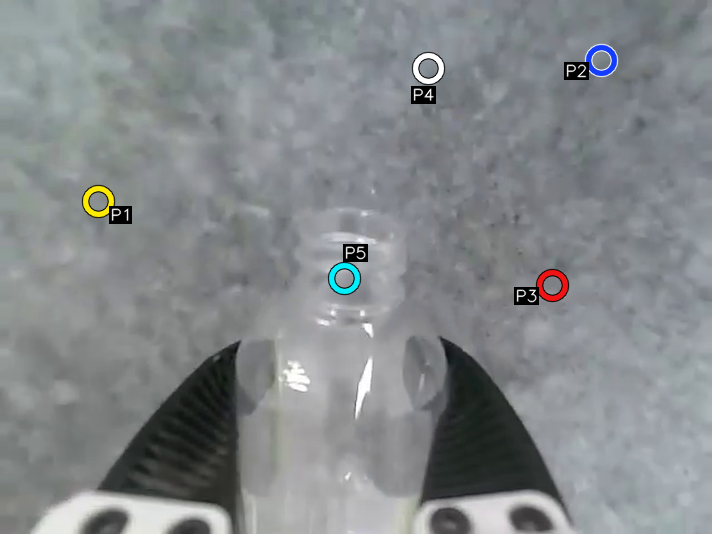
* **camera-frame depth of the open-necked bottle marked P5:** 4.9 inches
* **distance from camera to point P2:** 4.8 inches
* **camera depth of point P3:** 5.5 inches
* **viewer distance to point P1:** 4.8 inches
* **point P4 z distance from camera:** 4.7 inches
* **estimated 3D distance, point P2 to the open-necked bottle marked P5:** 3.2 inches
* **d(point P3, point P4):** 2.7 inches
